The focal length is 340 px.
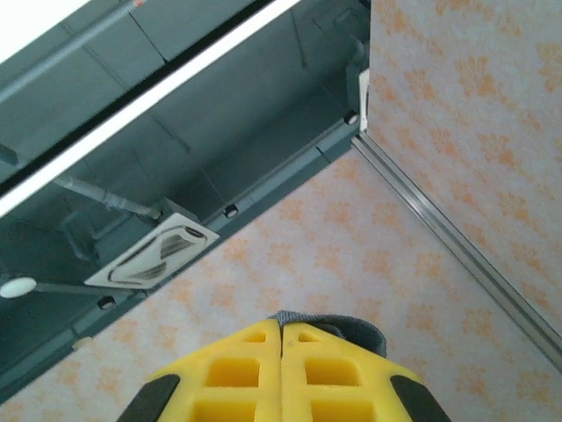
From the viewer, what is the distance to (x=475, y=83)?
1.195ft

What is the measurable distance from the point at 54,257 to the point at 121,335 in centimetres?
271.0

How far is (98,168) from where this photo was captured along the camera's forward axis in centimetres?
291.2

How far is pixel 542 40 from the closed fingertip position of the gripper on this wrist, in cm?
32.3

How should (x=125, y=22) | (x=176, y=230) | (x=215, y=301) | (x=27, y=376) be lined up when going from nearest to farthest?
1. (x=215, y=301)
2. (x=125, y=22)
3. (x=176, y=230)
4. (x=27, y=376)

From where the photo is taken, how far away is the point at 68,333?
3615 millimetres

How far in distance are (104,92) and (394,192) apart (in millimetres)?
2440

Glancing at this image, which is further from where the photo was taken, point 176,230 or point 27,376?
point 27,376

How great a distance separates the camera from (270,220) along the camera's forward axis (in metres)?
0.723

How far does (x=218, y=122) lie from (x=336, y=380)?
3.522 meters

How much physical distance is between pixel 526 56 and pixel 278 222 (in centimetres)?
50.5

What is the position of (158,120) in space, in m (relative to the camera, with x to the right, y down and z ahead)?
(-1.074, -0.742, 2.914)

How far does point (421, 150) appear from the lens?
0.553 m

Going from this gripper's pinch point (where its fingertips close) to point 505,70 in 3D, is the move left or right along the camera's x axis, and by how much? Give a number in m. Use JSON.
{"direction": "right", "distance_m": 0.208}

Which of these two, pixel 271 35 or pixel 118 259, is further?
pixel 271 35

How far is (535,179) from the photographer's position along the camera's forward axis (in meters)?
0.378

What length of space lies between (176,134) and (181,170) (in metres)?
0.494

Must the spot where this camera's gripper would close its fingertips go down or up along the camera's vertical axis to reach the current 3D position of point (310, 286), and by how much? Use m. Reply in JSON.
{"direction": "down", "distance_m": 0.117}

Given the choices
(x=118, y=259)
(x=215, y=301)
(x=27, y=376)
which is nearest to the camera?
(x=215, y=301)

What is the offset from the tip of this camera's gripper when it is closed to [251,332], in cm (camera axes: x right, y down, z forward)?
(-0.8, -0.5, -1.2)

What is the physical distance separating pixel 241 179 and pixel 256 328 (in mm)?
3606

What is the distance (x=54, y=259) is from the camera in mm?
2880

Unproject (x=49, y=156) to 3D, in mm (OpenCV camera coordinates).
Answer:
(-1092, -242, 1580)

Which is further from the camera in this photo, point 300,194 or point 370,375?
point 300,194

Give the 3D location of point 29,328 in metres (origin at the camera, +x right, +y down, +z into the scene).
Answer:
(-2.698, 1.270, 3.593)

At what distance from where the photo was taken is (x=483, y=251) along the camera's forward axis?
0.587 meters

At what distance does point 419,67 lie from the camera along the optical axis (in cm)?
42.5
